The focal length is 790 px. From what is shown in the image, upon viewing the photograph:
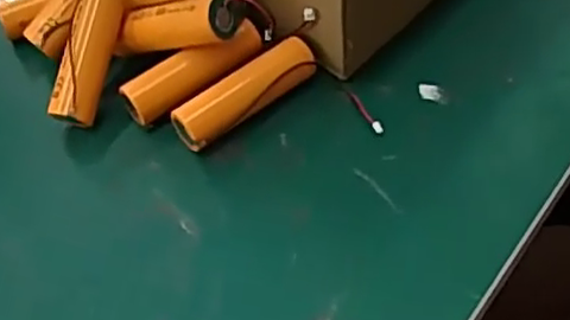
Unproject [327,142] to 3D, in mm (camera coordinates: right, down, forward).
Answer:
(19, -8, 364)

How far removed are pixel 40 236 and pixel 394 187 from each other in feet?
0.522

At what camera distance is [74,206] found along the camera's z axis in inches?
14.02

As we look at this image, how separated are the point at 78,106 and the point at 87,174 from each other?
0.106ft

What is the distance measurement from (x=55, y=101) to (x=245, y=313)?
0.445 ft

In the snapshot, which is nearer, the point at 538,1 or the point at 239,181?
the point at 239,181

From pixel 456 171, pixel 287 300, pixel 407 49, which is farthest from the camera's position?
pixel 407 49

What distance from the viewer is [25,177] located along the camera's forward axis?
0.368m

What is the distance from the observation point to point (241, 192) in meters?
0.351

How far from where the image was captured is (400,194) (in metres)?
0.345

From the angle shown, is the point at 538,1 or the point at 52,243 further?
the point at 538,1

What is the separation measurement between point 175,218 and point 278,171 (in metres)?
0.051

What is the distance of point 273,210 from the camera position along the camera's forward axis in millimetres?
345

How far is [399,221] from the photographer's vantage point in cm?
33.7

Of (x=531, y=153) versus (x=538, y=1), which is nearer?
(x=531, y=153)

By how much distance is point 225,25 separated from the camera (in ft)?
1.179

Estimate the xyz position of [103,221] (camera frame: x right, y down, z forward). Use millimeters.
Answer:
(-81, 27, 349)

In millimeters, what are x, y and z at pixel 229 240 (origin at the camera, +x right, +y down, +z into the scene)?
(-24, 34, 336)

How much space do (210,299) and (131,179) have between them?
7.5 cm

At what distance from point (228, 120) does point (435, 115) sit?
3.82 inches

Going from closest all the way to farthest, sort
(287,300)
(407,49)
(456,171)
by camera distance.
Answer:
1. (287,300)
2. (456,171)
3. (407,49)

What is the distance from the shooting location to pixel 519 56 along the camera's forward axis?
38.8 centimetres

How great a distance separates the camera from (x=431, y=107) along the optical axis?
37.5 cm
